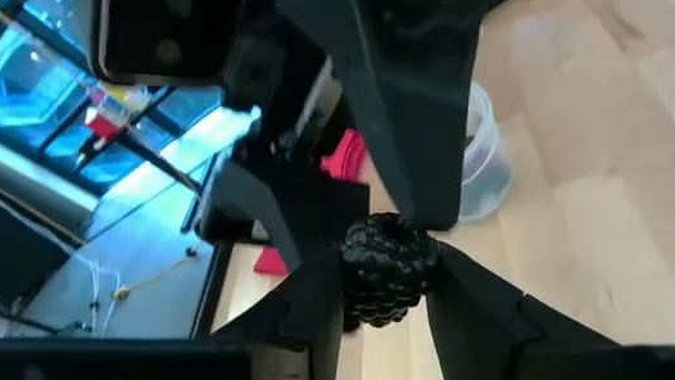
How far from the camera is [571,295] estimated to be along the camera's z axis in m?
0.277

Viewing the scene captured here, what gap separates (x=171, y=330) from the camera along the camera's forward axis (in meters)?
2.282

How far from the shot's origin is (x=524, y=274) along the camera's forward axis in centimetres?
30.8

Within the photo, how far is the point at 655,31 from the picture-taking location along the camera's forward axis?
13.59 inches

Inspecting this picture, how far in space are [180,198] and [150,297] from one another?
2.900ft

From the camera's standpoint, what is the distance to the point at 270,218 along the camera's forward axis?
0.150 m

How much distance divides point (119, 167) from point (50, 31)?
1.369 metres

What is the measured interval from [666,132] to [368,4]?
299 mm

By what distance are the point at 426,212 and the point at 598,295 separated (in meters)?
0.242

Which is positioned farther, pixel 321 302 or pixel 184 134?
pixel 184 134

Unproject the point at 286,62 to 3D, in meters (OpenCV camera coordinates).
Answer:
(-0.019, -0.048, 0.158)

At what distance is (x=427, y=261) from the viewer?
0.094 m

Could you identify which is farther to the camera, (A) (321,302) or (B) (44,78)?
(B) (44,78)

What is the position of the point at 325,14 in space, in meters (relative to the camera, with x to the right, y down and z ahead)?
(-0.003, -0.047, 0.111)

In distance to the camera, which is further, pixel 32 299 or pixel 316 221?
pixel 32 299

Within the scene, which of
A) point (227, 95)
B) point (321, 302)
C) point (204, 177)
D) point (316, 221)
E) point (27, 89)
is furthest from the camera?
point (27, 89)

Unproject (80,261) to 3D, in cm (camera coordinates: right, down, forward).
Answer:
(-228.9, 63.4, 373.6)

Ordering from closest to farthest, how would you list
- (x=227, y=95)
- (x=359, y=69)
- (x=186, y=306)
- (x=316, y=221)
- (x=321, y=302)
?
(x=321, y=302) → (x=359, y=69) → (x=316, y=221) → (x=227, y=95) → (x=186, y=306)

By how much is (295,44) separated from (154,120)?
12.608 feet

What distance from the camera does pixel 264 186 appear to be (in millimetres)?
152

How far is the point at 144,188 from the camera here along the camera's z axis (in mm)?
3926

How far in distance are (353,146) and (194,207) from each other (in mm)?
2732

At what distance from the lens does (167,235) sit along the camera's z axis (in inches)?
120.27
